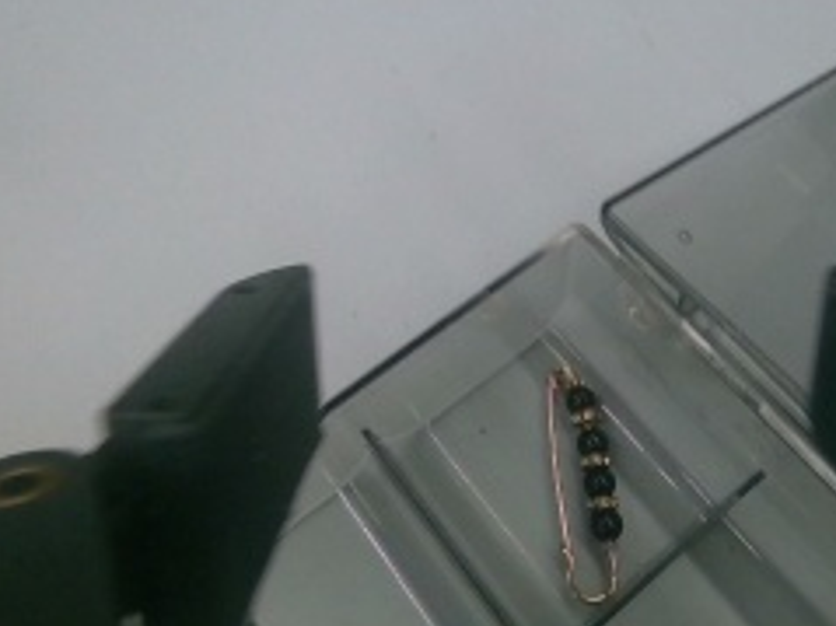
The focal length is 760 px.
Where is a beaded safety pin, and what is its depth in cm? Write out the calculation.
Pixel: (568, 393)
Opposite edges: (567, 367), (601, 602)
Span in the image = √((601 - 567)² + (602 - 367)²) = 237 px
Real span ≈ 5.5 cm
Depth = focal length × real span / span in the image = 760 × 5.5 / 237 = 17.6 cm
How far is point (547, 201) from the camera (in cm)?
21.9
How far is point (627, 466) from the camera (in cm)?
18.2
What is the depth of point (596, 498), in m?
0.176
